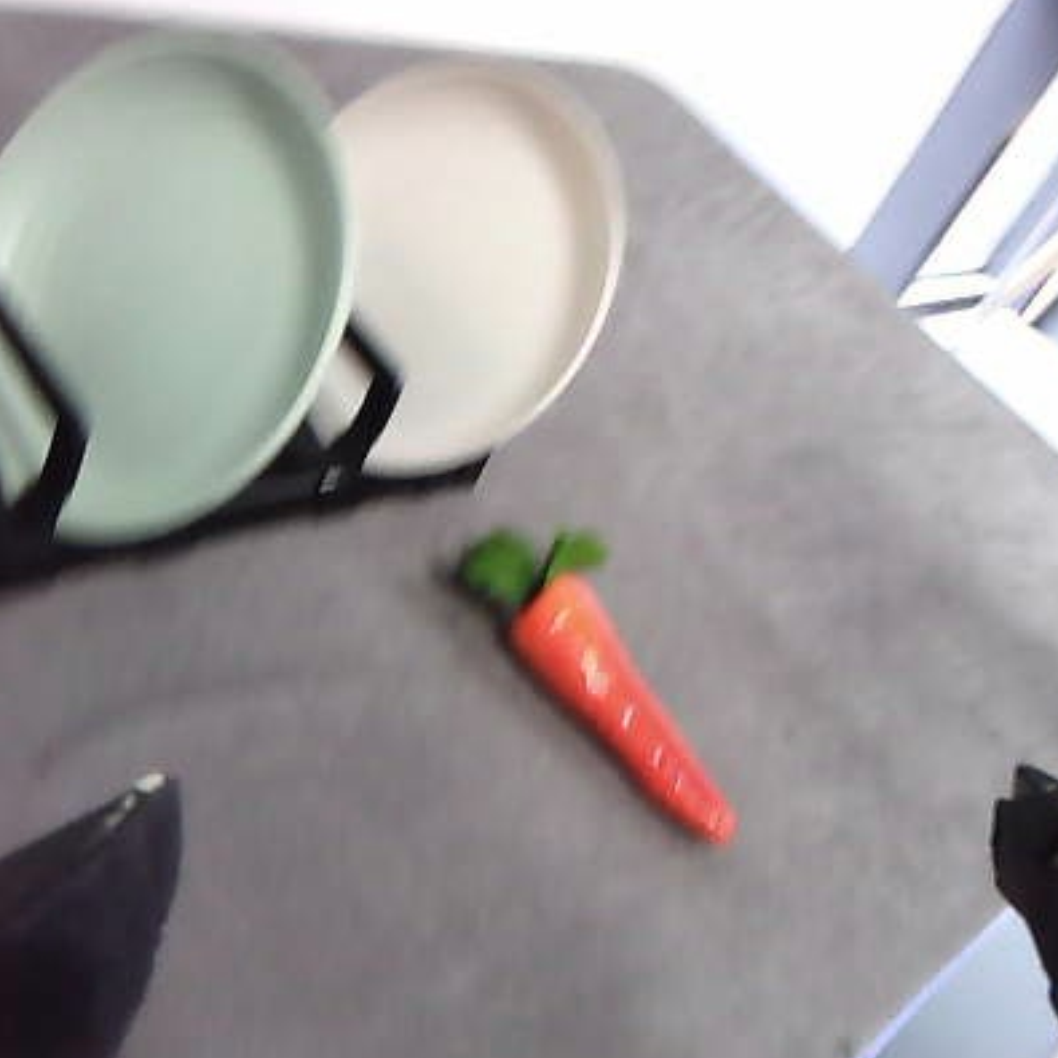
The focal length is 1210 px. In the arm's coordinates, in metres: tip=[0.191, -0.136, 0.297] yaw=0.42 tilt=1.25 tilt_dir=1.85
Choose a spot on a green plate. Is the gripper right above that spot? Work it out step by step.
Green plate: pixel (162, 274)
Where the gripper would land: below the picture
Gap right in the picture ≈ -0.114 m
Gap up in the picture ≈ 0.380 m
Picture right, in the arm's axes = (cos(yaw), sin(yaw)) = (cos(0.42), sin(0.42)) = (0.913, 0.408)
Picture up, in the arm's axes = (-sin(yaw), cos(yaw)) = (-0.408, 0.913)
Move = gap right * picture right + gap up * picture up = -0.114 * (0.913, 0.408) + 0.380 * (-0.408, 0.913) = (-0.259, 0.300) m
Target = tip + move = (0.191, -0.136) + (-0.259, 0.300) = (-0.068, 0.164) m
Length of the move = sqrt((-0.259)^2 + 0.300^2) = 0.396 m
Lined up (within 0.02 m)? 0.396 >= 0.02, so no
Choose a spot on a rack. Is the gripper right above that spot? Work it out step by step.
Rack: pixel (20, 529)
Where the gripper would land: below the picture
Gap right in the picture ≈ -0.129 m
Gap up in the picture ≈ 0.282 m
Picture right, in the arm's axes = (cos(yaw), sin(yaw)) = (cos(0.42), sin(0.42)) = (0.913, 0.408)
Picture up, in the arm's axes = (-sin(yaw), cos(yaw)) = (-0.408, 0.913)
Move = gap right * picture right + gap up * picture up = -0.129 * (0.913, 0.408) + 0.282 * (-0.408, 0.913) = (-0.233, 0.205) m
Target = tip + move = (0.191, -0.136) + (-0.233, 0.205) = (-0.042, 0.069) m
Length of the move = sqrt((-0.233)^2 + 0.205^2) = 0.310 m
Lined up (within 0.02 m)? 0.310 >= 0.02, so no
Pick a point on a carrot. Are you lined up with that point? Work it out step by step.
Carrot: pixel (617, 684)
Where the gripper would land: below the picture
Gap right in the picture ≈ 0.125 m
Gap up in the picture ≈ 0.304 m
Picture right, in the arm's axes = (cos(yaw), sin(yaw)) = (cos(0.42), sin(0.42)) = (0.913, 0.408)
Picture up, in the arm's axes = (-sin(yaw), cos(yaw)) = (-0.408, 0.913)
Move = gap right * picture right + gap up * picture up = 0.125 * (0.913, 0.408) + 0.304 * (-0.408, 0.913) = (-0.010, 0.329) m
Target = tip + move = (0.191, -0.136) + (-0.010, 0.329) = (0.181, 0.193) m
Length of the move = sqrt((-0.010)^2 + 0.329^2) = 0.329 m
Lined up (within 0.02 m)? 0.329 >= 0.02, so no
